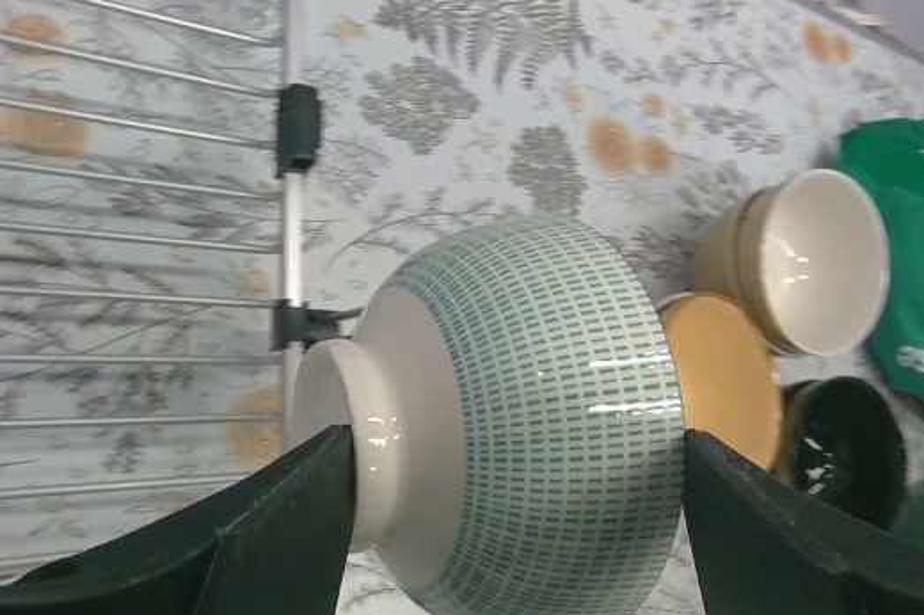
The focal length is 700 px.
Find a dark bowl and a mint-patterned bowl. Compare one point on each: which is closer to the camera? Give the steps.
Dark bowl: pixel (844, 447), depth ≈ 48.1 cm
Mint-patterned bowl: pixel (505, 388), depth ≈ 13.4 cm
Comparison: 13.4 < 48.1
Closer: mint-patterned bowl
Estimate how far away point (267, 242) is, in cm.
33.7
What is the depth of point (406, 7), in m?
0.39
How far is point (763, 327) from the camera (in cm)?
42.3
